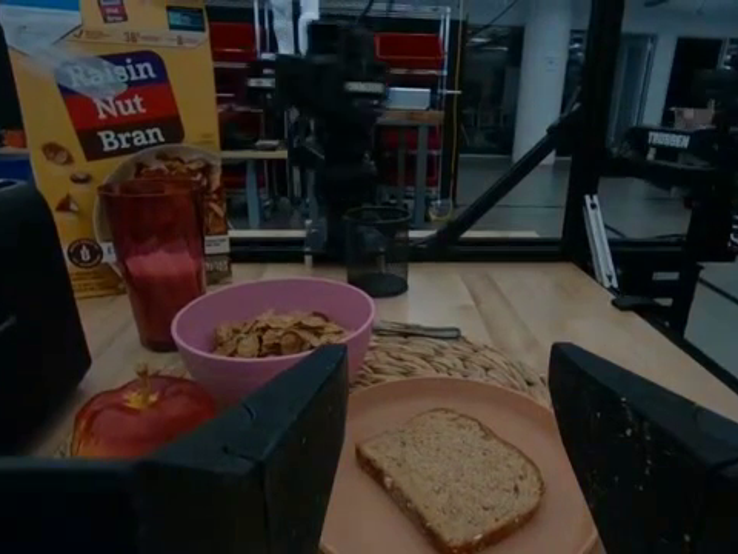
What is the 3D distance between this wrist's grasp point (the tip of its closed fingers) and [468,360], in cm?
36.6

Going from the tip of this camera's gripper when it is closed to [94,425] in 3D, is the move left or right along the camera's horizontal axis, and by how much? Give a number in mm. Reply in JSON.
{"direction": "left", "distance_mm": 152}

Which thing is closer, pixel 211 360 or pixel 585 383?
pixel 585 383

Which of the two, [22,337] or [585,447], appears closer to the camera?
[585,447]

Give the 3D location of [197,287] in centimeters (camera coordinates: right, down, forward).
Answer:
(-16.9, 1.0, 51.2)

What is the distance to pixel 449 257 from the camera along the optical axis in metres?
0.78

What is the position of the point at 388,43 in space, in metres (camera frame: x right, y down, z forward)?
(0.178, -2.079, 4.447)

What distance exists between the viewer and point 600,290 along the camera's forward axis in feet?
2.19

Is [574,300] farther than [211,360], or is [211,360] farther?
[574,300]

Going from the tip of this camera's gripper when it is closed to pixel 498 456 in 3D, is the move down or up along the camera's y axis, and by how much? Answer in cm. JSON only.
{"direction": "down", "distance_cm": 9.7}

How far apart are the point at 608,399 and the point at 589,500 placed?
22mm

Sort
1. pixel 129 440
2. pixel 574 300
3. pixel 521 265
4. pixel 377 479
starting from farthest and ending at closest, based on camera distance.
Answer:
pixel 521 265
pixel 574 300
pixel 377 479
pixel 129 440

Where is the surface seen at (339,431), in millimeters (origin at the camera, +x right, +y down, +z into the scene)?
(-6, 29, 95)

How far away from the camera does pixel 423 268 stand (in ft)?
2.45

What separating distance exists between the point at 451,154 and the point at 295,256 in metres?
4.31

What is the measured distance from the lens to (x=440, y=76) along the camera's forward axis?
4463 millimetres

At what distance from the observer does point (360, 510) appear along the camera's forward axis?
288 millimetres

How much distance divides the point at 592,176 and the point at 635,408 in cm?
74.5

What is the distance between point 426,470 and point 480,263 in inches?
19.67

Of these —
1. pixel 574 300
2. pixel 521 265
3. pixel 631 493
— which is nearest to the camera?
pixel 631 493

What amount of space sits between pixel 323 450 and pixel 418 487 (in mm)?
230

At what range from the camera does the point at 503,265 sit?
0.76 meters

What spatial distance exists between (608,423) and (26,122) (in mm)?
672

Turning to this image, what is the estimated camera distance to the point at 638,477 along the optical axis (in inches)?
2.77

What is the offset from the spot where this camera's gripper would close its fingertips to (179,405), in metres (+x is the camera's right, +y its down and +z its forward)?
(-0.117, 0.046, 0.157)

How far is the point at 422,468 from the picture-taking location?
1.007ft

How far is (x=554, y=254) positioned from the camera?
0.78 meters
